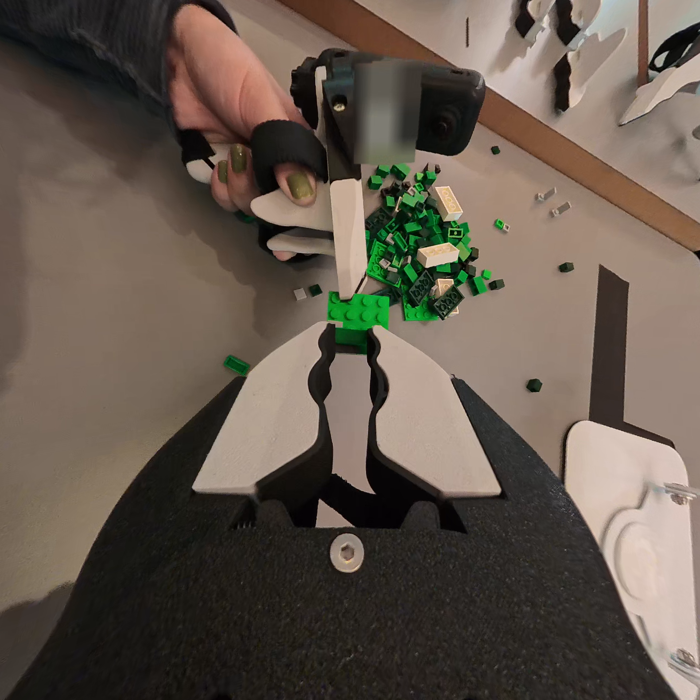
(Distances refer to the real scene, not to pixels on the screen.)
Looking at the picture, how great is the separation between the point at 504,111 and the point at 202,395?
403mm

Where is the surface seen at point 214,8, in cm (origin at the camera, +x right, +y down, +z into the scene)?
(-7.3, -18.5, 15.9)

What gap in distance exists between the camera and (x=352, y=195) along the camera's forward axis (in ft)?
0.461

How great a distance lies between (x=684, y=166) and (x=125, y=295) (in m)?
0.644

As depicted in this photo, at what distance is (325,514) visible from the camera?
20.7 centimetres

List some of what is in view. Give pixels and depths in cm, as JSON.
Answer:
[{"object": "bright green plate", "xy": [360, 307], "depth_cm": 15.0}, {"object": "small green brick", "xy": [351, 336], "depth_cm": 14.4}, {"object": "grey table", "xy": [113, 341], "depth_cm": 18.9}]

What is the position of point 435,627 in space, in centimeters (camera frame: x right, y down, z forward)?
(1.2, 3.9, 4.2)

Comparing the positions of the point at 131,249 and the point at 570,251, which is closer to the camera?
the point at 131,249

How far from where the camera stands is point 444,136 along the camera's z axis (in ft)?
0.661

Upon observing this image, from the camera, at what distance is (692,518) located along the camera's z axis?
0.308m

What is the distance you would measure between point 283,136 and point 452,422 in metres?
0.146

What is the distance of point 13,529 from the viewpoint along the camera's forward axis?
0.159m

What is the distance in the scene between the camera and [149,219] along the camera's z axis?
0.209 meters

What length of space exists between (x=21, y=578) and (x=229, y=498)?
199mm

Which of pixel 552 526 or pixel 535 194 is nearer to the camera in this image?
pixel 552 526

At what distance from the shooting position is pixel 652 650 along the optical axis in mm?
257

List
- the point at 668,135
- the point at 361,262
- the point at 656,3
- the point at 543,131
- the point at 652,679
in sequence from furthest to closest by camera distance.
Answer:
the point at 656,3 → the point at 668,135 → the point at 543,131 → the point at 361,262 → the point at 652,679

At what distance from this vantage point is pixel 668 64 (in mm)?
380
